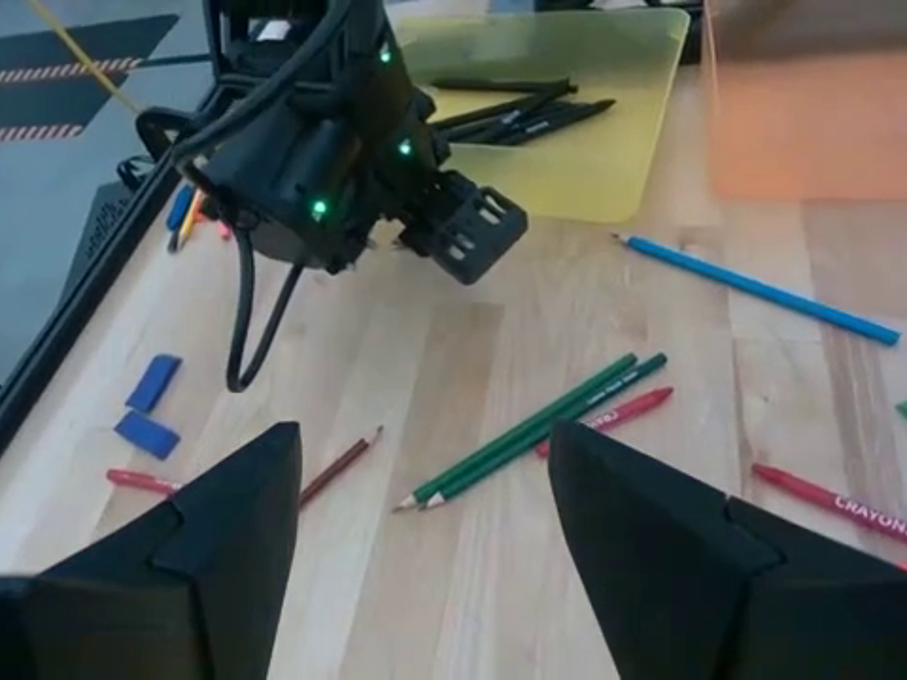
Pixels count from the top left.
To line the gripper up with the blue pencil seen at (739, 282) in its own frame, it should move 8.7 inches right and 1.5 inches down.
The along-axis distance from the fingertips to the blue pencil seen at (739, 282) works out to 11.0 inches.
